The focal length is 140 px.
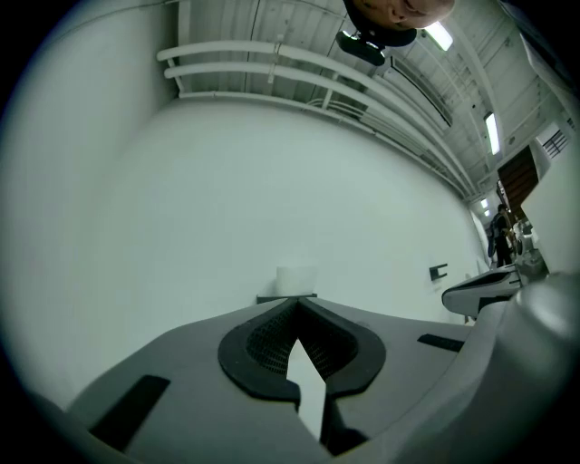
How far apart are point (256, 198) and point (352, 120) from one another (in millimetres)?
1233

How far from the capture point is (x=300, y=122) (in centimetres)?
91.2

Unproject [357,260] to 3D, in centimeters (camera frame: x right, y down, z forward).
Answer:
(29.2, 12.6, 56.0)

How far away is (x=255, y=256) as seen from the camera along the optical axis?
45.9cm

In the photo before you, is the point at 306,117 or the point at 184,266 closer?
the point at 184,266

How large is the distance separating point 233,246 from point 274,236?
151 mm

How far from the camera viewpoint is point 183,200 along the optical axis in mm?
459

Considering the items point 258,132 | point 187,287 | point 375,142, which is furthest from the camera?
point 375,142

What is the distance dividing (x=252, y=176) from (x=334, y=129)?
3.211ft

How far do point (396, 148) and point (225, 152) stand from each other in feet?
5.865

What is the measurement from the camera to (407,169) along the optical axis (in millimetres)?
1178

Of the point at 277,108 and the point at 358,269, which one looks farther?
the point at 277,108

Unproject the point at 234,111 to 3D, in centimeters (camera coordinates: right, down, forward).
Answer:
(-42.1, -89.6, 78.1)

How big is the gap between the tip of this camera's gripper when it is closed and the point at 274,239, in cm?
39.6

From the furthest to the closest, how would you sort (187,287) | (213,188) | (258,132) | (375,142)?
1. (375,142)
2. (258,132)
3. (213,188)
4. (187,287)

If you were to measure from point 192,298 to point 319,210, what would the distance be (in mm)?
593

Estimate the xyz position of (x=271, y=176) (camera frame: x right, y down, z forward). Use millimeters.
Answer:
(-92, -263, 613)

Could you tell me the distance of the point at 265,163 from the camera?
63.6 centimetres

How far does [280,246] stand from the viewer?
0.495 metres

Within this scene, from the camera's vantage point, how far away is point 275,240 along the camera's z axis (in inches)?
19.66

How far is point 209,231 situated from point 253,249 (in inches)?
6.75

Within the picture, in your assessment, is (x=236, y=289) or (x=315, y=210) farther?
(x=315, y=210)

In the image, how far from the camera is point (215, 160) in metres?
0.569

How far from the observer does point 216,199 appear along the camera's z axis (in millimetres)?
498

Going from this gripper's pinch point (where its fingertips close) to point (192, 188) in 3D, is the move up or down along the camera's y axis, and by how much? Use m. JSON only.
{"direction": "up", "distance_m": 0.234}

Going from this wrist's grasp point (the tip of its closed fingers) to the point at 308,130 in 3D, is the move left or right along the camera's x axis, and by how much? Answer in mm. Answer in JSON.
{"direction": "right", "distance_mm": 125}

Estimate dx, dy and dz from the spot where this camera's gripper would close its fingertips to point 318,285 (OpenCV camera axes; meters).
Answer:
(0.092, 0.140, 0.364)
